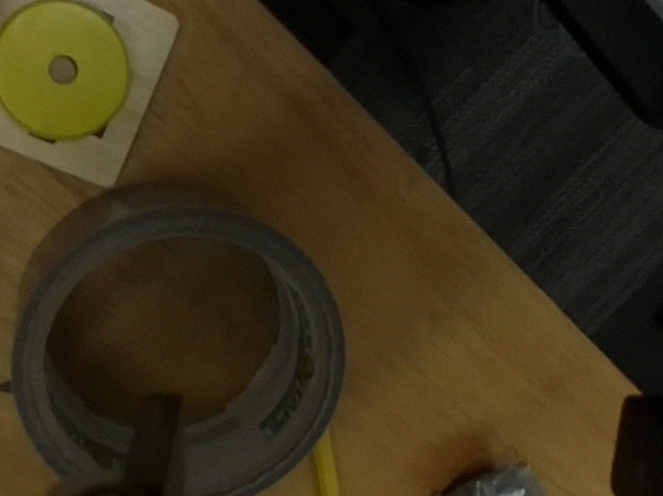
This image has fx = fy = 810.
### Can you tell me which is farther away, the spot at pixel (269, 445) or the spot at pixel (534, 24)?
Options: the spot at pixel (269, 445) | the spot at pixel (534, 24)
the spot at pixel (534, 24)

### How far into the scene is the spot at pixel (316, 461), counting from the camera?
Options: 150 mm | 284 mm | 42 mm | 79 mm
284 mm

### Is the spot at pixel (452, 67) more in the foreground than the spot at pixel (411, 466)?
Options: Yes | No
No

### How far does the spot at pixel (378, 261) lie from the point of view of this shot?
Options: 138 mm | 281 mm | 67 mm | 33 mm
281 mm

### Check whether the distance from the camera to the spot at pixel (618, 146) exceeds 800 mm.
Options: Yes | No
Yes

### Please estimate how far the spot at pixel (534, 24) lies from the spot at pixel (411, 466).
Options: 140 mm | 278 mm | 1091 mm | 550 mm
1091 mm

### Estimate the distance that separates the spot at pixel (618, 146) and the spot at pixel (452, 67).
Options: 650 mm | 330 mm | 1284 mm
330 mm

